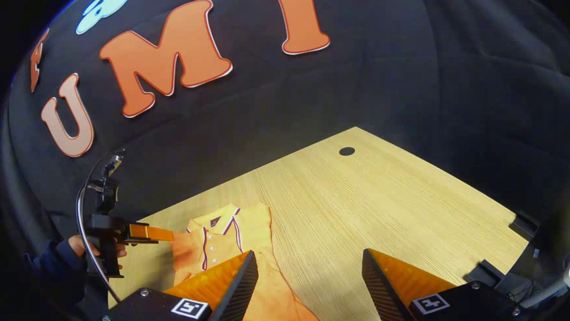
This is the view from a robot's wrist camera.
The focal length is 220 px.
Which is at a greater distance from the camera, the spot at column 160, row 93 or the spot at column 262, row 158?
spot at column 262, row 158
I need to know: is the spot at column 368, row 247 over 200 mm from the camera?
yes
Please tell me the depth of the spot at column 322, row 262 as seen from the camera. In mm, please. No need to be exact. Just the number.
335
Distance of the spot at column 140, row 208 from the lens (mm)? No need to be exact. Just the number.
660
Distance between the spot at column 322, row 262 and the spot at column 140, row 208 please
In mm, please. No need to be exact. Just the number.
714
